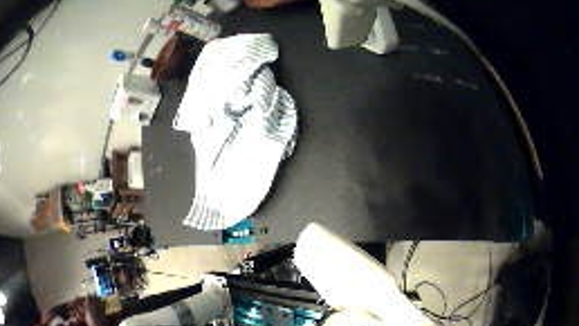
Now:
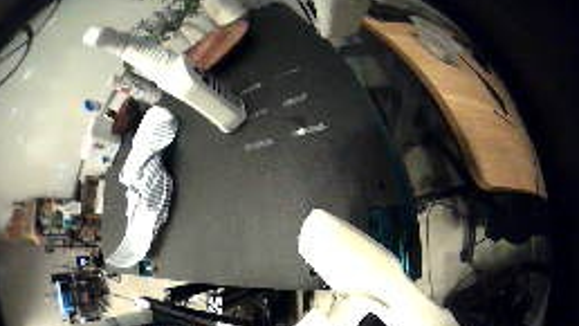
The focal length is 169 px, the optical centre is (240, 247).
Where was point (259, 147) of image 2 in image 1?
[426, 82]
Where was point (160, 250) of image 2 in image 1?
[273, 202]
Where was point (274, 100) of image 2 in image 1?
out of view
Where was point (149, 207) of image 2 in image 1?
[267, 133]
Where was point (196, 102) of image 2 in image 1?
out of view
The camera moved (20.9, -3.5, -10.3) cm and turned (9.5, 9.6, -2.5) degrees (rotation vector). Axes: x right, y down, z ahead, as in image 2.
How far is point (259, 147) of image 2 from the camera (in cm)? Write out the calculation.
Same point in image 1: (426, 82)
Lens distortion: too large to triangulate
Estimated depth: about 24.0 cm
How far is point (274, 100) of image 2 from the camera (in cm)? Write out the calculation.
Same point in image 1: out of view, so can't triangulate
Estimated depth: about 21.9 cm
